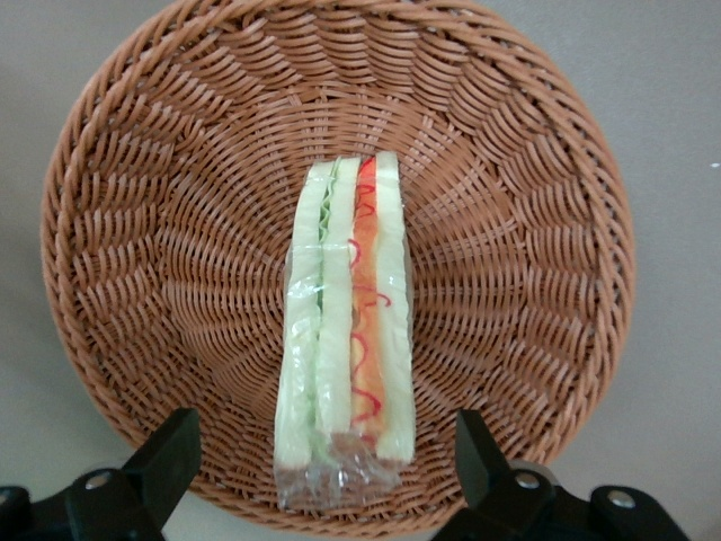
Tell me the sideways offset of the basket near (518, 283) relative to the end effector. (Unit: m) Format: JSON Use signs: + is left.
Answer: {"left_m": -0.099}
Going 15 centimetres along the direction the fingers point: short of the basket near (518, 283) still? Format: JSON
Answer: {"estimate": false}
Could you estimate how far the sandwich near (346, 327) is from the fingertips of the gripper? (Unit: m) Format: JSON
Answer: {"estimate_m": 0.035}
